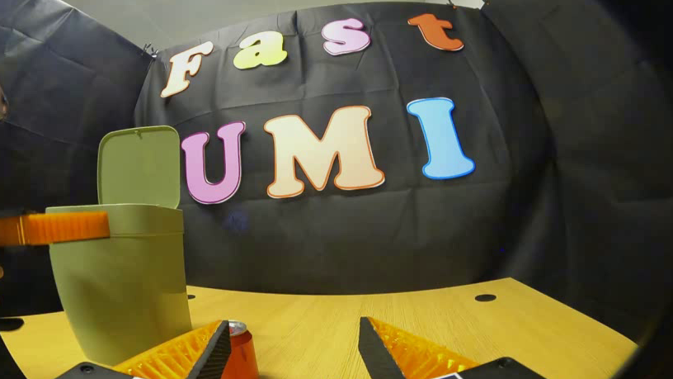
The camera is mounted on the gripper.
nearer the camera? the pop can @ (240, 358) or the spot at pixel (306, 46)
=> The pop can @ (240, 358).
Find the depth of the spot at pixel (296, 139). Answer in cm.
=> 84.2 centimeters.
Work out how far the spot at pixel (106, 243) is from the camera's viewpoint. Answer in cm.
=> 22.7 centimeters.
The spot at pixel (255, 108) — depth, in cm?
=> 89.8 centimeters.
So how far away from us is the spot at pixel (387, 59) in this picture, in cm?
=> 84.2 centimeters.
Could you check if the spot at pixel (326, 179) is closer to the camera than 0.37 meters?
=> No.
